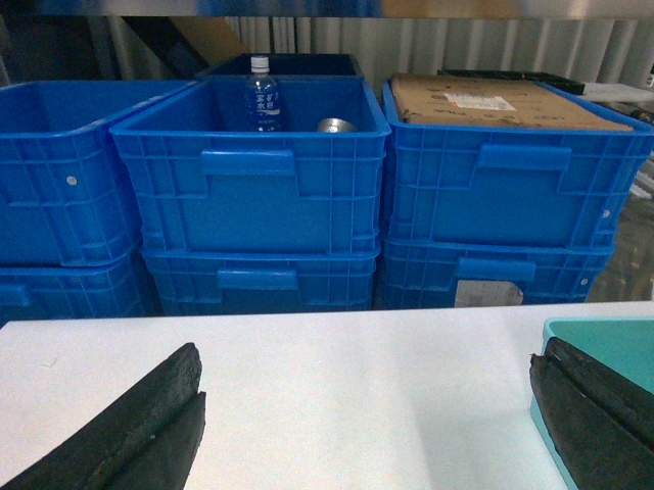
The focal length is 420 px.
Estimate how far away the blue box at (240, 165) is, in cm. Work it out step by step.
Actual size: about 28.7 cm
Opposite edges: (126, 164), (380, 167)
Size in the image = sqrt((380 - 126)^2 + (167 - 164)^2) = 254 px
Distance = focal length * actual size / size in the image = 420 * 28.7 / 254 = 47.5 cm
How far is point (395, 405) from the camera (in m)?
0.394
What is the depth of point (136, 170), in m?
0.471
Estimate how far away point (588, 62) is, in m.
1.895
